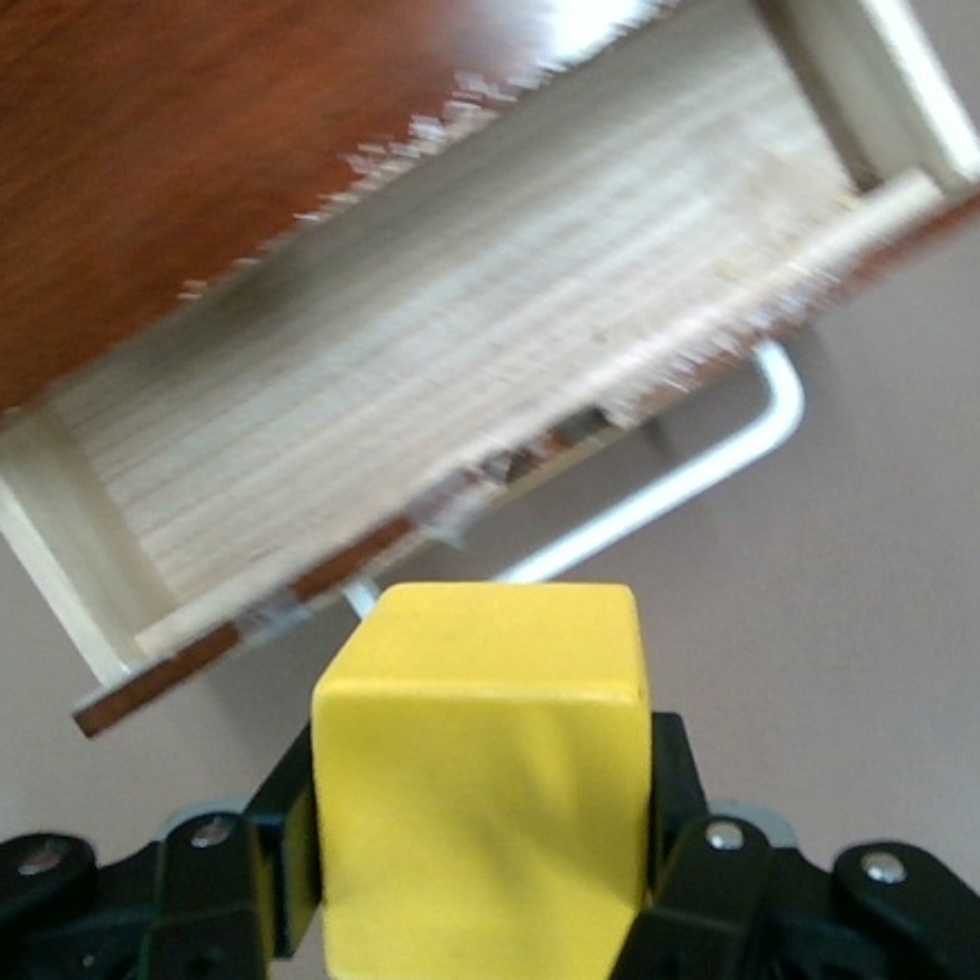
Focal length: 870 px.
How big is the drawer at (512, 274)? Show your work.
Actual size ~ 31.9 cm
Edges: (28, 568), (918, 28)
Size in pixels = sqrt((918 - 28)**2 + (568 - 28)**2) = 1041 px
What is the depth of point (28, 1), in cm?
22.1
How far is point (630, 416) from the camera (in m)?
0.246
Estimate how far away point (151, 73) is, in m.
0.221
